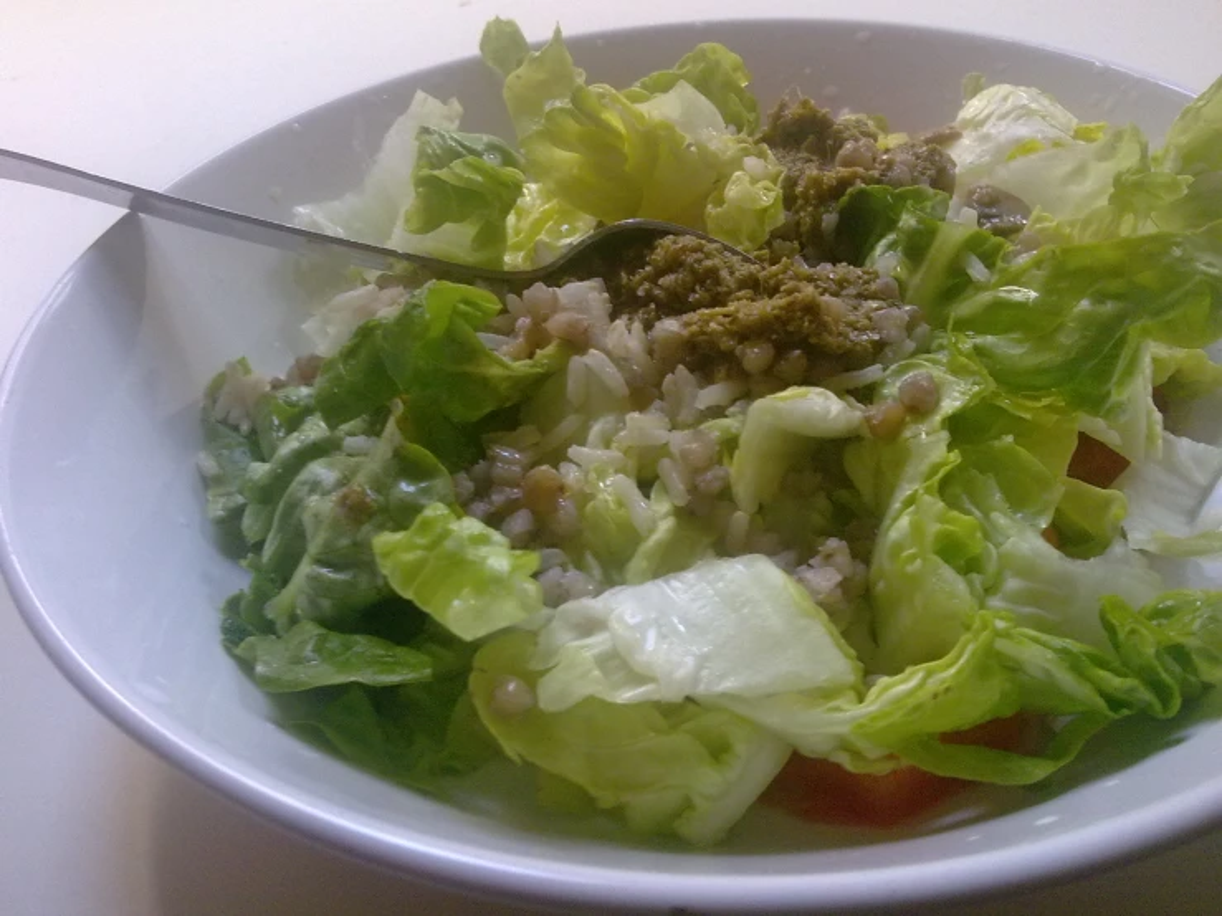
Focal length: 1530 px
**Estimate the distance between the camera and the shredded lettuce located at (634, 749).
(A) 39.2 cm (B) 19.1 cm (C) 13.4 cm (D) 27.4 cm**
D

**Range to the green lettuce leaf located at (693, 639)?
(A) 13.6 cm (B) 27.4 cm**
B

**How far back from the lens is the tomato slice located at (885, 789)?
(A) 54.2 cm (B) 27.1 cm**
B

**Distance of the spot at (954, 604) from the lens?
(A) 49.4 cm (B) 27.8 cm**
B

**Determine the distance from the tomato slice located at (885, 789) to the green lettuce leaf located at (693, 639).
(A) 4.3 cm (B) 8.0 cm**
A

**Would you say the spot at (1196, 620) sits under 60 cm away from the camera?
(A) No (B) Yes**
B

